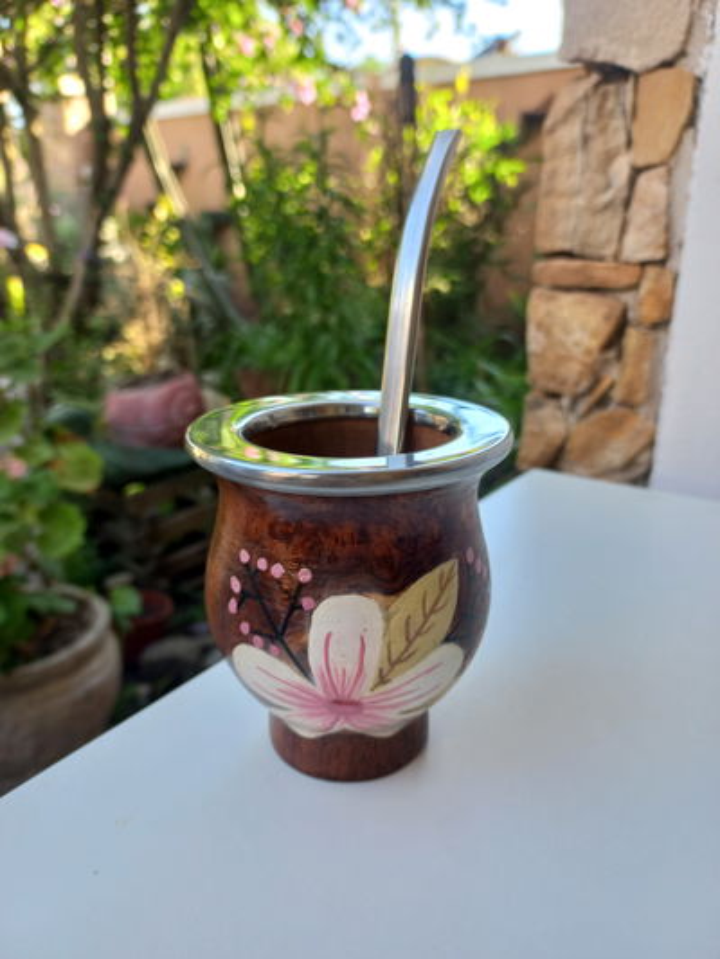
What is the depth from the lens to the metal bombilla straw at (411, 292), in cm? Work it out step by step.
Opposite edges: (438, 132), (380, 456)
Physical span across the view ≈ 10.3 cm
Span in pixels = sqrt((438 - 380)^2 + (456 - 132)^2) = 329 px
Focal length ≈ 690 px
Depth = focal length * physical span / span in pixels = 690 * 10.3 / 329 = 21.6 cm
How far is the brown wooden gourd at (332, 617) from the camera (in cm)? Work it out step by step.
Opposite edges: (349, 414), (349, 781)
Physical span across the view ≈ 10.9 cm
Span in pixels = 781 - 414 = 367 px
Depth = focal length * physical span / span in pixels = 690 * 10.9 / 367 = 20.5 cm
